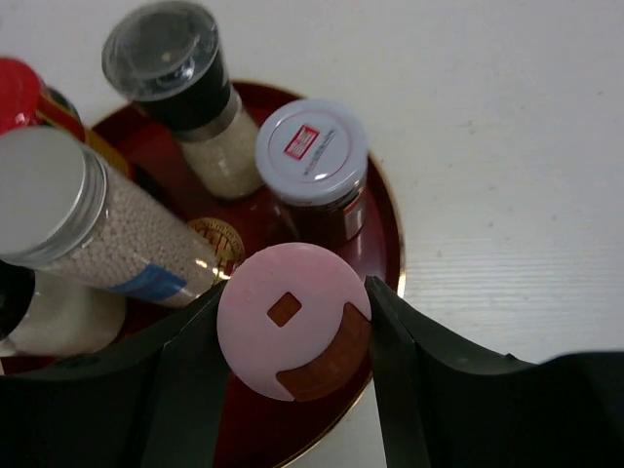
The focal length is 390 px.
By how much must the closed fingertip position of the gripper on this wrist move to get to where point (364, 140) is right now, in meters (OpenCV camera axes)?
(0.032, -0.070, 0.055)

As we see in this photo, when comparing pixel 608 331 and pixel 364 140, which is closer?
pixel 364 140

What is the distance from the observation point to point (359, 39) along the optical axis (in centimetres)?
34.8

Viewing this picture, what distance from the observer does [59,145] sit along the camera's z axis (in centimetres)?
15.6

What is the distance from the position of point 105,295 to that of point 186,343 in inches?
8.09

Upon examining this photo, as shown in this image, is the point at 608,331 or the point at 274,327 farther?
the point at 608,331

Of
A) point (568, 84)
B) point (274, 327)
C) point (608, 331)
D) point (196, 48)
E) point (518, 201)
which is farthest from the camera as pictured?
point (568, 84)

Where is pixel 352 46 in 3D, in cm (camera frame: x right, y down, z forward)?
(3.5, -17.3, 34.6)

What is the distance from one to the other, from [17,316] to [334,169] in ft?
0.60

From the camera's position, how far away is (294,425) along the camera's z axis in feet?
0.81

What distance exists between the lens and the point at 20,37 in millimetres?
401

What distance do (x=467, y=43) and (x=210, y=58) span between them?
250mm

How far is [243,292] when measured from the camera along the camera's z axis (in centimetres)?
11.2

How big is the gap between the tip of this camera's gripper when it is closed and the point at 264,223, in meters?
0.16

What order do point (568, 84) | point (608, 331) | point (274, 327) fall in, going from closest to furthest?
point (274, 327) < point (608, 331) < point (568, 84)

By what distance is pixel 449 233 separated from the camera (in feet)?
0.93

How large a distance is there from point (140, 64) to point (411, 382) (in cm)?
19.1

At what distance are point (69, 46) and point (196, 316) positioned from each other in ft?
1.38

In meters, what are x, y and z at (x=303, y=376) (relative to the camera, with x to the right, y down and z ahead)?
(-0.003, 0.039, 0.106)

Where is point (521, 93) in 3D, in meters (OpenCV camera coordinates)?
(0.170, -0.118, 0.311)

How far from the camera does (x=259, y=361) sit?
106 mm

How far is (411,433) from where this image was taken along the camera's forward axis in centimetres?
8.1

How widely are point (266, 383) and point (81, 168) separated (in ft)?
0.37

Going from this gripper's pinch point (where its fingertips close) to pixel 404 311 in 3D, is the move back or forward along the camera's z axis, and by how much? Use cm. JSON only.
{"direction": "back", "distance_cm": 4.4}

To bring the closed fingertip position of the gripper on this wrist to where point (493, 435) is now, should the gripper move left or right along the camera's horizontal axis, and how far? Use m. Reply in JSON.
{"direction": "right", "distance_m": 0.029}

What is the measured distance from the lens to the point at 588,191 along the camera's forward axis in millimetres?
279

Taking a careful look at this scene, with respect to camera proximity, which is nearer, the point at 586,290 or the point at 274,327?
the point at 274,327
